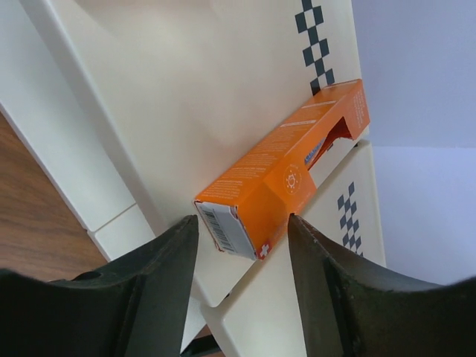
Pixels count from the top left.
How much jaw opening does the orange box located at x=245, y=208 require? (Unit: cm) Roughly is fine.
5 cm

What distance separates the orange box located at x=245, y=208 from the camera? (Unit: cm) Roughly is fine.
14 cm

